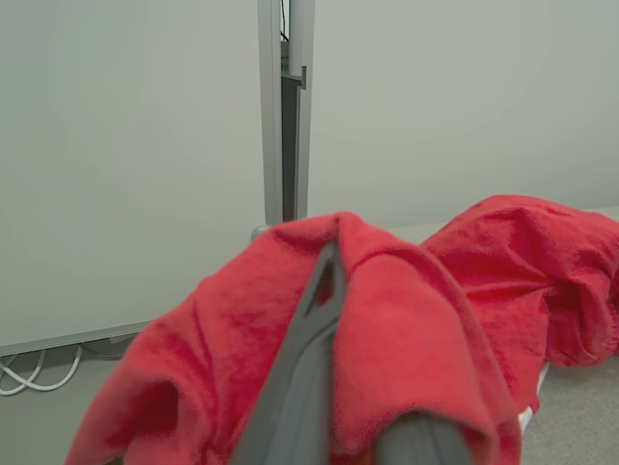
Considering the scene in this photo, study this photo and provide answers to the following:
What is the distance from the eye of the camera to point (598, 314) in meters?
0.206

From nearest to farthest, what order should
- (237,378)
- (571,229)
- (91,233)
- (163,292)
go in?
(237,378) < (571,229) < (91,233) < (163,292)

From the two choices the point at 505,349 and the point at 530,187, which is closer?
the point at 505,349

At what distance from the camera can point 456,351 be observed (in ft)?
0.210

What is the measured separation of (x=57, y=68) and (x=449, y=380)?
61.7cm

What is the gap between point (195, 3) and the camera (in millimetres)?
532

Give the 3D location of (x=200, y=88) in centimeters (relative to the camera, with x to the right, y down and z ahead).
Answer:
(-15.1, -20.1, 58.2)

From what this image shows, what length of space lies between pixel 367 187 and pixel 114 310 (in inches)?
18.95

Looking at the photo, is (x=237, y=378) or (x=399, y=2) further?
(x=399, y=2)

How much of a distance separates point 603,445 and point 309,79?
57.1 cm

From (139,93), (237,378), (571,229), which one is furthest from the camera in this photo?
(139,93)

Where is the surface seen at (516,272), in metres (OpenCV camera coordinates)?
(0.126, 0.025, 0.233)

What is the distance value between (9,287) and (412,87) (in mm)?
701

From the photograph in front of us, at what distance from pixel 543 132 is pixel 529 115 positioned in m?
0.062

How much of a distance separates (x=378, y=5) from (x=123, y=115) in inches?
15.63

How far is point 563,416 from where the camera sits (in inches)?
8.73

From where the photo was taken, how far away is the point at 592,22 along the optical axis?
695 mm

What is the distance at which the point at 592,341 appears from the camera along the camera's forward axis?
0.216 metres

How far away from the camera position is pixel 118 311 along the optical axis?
0.711 metres

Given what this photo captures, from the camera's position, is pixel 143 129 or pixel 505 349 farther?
pixel 143 129

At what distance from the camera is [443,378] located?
0.057 meters

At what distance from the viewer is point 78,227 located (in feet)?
2.058

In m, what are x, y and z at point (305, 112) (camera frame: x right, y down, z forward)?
(-0.006, -0.190, 0.643)
